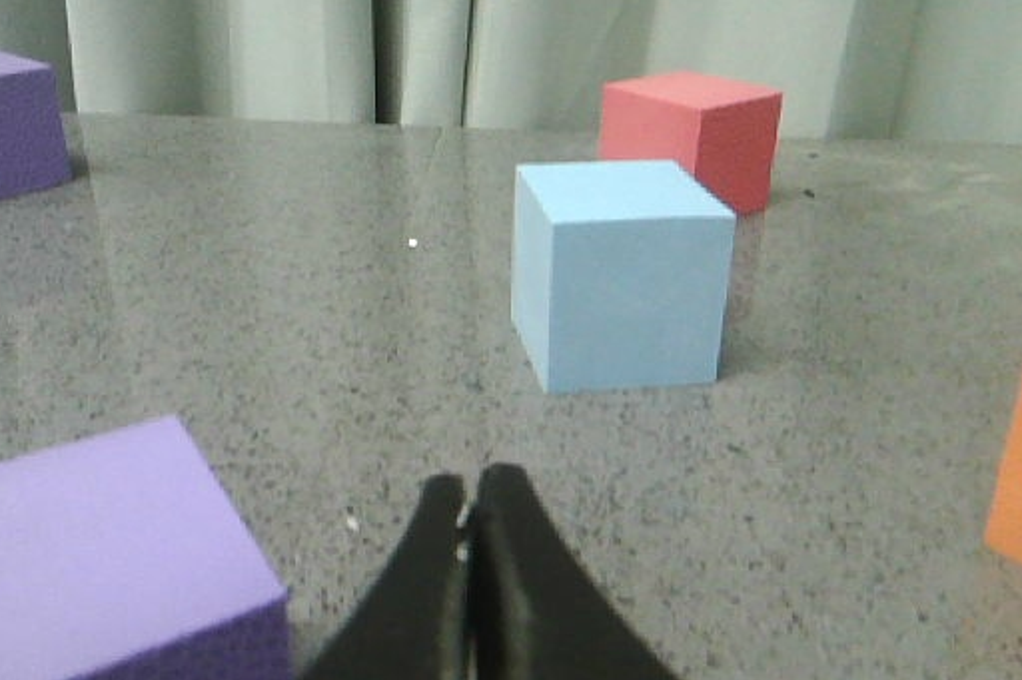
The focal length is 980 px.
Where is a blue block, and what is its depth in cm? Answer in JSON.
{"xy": [623, 240], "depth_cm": 31.1}
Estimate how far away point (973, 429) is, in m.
0.310
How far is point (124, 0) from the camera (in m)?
0.623
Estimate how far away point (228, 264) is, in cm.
42.0
